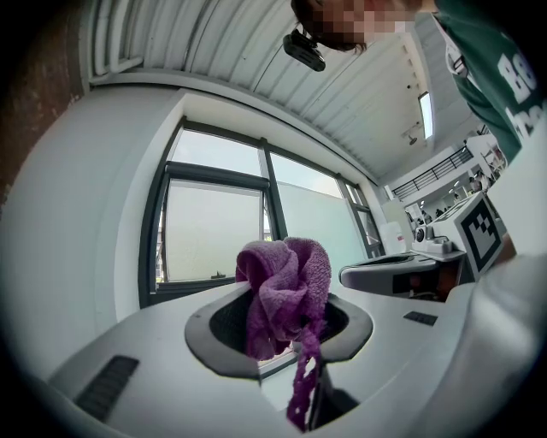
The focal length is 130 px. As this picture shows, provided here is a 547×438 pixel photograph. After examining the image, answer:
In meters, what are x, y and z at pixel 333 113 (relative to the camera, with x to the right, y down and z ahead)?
(0.830, -1.494, 1.437)

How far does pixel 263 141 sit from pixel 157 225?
1335 millimetres

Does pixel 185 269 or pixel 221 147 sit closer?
pixel 185 269

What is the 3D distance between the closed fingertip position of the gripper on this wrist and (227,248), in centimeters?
95.8

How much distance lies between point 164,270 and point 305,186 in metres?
1.715

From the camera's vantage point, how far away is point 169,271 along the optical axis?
0.717 m

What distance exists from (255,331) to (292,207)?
1304mm

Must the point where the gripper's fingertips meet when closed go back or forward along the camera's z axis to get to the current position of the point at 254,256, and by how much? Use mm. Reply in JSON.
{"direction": "back", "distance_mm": 32}

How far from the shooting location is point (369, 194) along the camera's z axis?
2.540 metres

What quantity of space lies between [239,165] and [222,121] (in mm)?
537

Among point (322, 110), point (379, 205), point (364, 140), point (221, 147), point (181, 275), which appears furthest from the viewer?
point (379, 205)

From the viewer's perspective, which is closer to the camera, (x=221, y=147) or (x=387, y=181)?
(x=221, y=147)

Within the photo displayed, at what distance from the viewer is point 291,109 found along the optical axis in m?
1.352

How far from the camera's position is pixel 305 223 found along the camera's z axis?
1371 millimetres

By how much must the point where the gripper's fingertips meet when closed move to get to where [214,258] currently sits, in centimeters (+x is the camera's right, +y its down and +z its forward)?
(-46.6, 25.3, 79.5)

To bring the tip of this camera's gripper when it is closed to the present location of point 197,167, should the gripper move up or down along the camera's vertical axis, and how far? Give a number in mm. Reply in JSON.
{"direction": "up", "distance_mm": 429}

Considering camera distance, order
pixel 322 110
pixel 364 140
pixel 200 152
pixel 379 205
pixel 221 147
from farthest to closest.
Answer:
pixel 379 205, pixel 364 140, pixel 322 110, pixel 221 147, pixel 200 152

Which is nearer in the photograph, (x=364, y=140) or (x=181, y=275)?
(x=181, y=275)

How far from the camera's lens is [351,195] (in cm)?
240.7

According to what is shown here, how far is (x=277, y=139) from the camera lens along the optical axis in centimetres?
145.5

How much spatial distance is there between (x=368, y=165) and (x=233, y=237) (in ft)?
11.076

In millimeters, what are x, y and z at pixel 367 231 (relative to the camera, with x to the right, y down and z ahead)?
(1776, 250, 2182)

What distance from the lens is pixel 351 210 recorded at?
2003mm

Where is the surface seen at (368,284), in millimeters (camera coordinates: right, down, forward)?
(92, 65, 102)

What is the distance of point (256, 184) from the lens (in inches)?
42.17

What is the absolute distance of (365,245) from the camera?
1.812m

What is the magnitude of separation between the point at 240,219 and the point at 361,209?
233.8cm
